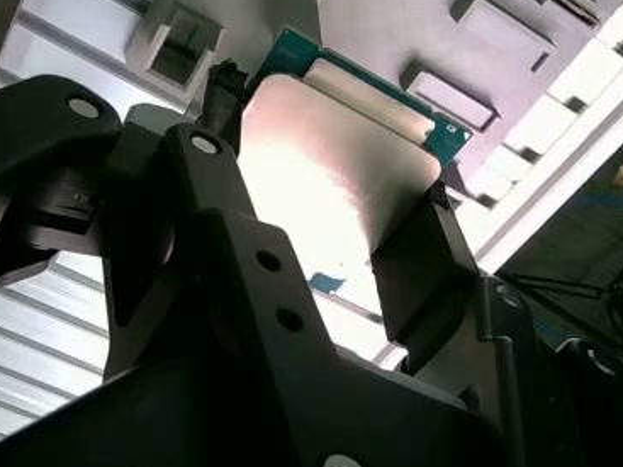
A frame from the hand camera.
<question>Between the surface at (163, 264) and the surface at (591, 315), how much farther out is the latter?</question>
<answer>141.3 cm</answer>
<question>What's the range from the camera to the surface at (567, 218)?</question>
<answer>146.9 cm</answer>
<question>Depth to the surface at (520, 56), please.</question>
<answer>37.1 cm</answer>
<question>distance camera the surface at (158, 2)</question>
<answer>35.2 cm</answer>
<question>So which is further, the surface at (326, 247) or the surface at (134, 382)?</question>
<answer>the surface at (326, 247)</answer>
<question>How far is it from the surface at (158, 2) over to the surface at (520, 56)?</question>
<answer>19.9 cm</answer>
